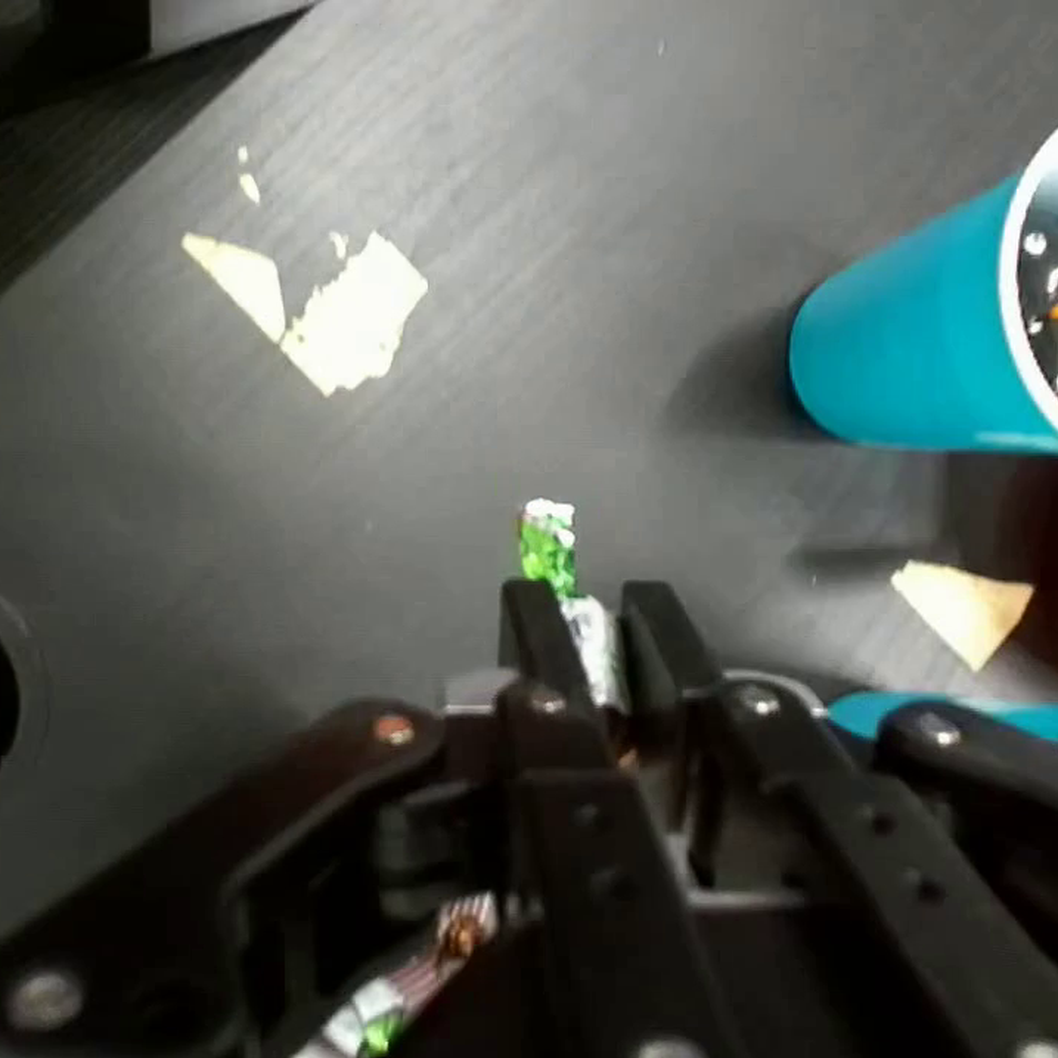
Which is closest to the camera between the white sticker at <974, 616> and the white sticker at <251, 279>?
the white sticker at <251, 279>
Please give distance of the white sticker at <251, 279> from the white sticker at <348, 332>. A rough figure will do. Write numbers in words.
three centimetres
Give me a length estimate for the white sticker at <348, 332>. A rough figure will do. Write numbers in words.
five centimetres
